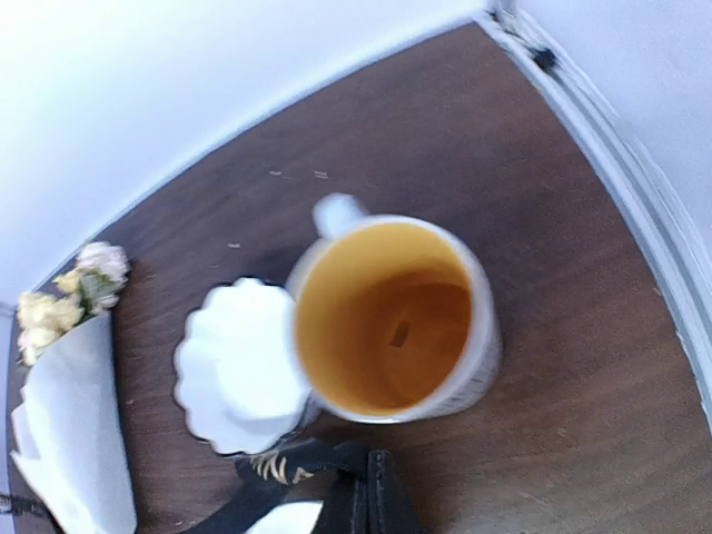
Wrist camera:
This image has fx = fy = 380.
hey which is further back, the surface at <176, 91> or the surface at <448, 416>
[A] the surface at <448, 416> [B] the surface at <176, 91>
[B]
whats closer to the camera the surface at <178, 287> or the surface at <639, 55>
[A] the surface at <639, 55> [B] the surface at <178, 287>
[A]
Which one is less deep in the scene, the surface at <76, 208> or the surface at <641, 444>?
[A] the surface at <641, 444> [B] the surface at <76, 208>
[A]
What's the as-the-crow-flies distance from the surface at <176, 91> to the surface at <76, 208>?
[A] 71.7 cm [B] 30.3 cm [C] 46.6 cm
[B]
